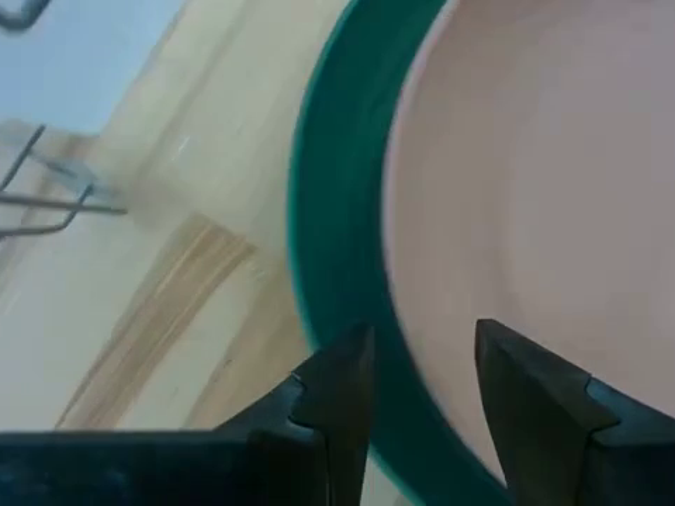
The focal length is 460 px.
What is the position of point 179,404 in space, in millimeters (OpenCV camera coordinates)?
(-62, 60, 188)

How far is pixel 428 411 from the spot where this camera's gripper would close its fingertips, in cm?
5.1

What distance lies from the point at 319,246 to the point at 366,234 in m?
0.018

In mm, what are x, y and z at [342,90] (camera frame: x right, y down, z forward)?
(2, -55, 155)

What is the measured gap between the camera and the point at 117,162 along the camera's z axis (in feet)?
0.641

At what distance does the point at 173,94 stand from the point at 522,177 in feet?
0.473

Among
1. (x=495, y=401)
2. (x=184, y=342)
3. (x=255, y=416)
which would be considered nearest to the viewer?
(x=255, y=416)

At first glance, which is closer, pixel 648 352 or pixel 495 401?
pixel 495 401

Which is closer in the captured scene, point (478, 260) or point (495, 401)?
point (495, 401)

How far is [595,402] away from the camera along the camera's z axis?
0.062m

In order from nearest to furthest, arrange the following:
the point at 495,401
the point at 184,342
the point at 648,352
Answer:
the point at 495,401 → the point at 648,352 → the point at 184,342

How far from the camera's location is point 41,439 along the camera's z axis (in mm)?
38

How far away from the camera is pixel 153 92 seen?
19.6cm

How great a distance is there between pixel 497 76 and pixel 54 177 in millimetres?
180

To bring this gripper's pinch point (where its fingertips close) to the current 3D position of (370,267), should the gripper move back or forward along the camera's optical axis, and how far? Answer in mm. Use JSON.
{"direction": "forward", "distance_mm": 50}

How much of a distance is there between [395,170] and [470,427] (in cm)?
8.7

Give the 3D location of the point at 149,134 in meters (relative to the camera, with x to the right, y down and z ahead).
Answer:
(-0.076, -0.049, 0.194)

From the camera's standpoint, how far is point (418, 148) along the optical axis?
153 mm

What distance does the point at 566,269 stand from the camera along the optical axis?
0.537 ft

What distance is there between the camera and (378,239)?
16.0 cm

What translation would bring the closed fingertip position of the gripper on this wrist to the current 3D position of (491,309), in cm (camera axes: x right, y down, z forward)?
(3.4, 0.0, 5.1)

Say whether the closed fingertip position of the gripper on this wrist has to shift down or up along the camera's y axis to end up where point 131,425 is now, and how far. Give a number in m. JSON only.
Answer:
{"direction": "down", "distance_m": 0.049}

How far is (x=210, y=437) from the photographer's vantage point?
1.44 inches

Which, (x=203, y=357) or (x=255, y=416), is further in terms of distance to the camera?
(x=203, y=357)

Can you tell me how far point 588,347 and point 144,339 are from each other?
172 mm

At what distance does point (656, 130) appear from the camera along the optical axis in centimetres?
16.0
